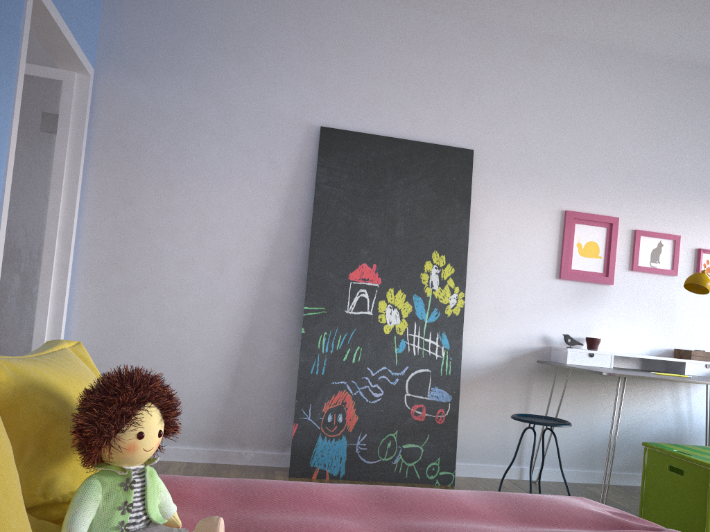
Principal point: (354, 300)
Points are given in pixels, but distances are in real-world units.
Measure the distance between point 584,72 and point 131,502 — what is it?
12.9 feet

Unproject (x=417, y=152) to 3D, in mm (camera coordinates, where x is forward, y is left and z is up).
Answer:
(3717, -376, 895)

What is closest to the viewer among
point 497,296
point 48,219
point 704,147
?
point 48,219

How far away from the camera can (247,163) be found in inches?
141

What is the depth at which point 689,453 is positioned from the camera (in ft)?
9.54

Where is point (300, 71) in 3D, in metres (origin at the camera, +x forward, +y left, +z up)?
(3.64, 0.32, 1.35)

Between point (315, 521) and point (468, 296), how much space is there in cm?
270

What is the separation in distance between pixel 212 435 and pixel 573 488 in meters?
2.19

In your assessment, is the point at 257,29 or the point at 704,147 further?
the point at 704,147

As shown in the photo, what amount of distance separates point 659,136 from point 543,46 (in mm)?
986

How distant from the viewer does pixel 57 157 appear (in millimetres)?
3270

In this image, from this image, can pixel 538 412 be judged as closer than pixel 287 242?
No

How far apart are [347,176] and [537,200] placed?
1242 mm

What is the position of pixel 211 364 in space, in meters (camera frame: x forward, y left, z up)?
(3.52, 0.82, -0.37)

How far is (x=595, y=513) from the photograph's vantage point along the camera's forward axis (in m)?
1.55

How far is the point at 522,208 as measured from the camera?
3877 mm

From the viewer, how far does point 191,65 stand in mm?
3524

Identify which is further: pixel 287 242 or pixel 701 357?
pixel 701 357

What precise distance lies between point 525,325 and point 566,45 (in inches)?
71.8

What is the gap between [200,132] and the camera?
3.53 metres

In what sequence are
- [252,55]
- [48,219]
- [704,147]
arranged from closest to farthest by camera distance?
1. [48,219]
2. [252,55]
3. [704,147]

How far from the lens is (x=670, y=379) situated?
313 cm

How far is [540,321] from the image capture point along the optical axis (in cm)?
389
